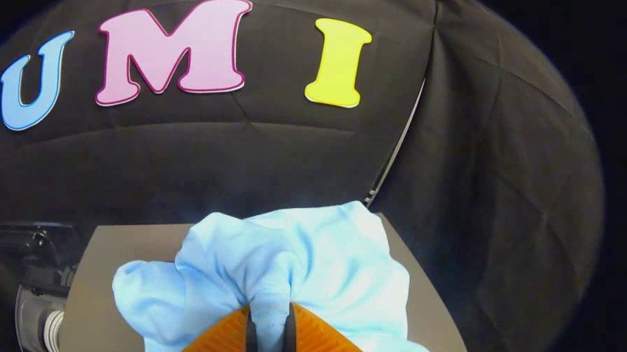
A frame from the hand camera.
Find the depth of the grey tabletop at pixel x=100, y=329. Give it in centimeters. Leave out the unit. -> 8.0
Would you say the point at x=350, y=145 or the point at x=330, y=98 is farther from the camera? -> point at x=350, y=145
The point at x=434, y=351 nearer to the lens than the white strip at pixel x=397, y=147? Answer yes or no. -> Yes.
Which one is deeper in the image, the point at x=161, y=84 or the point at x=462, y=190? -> point at x=462, y=190
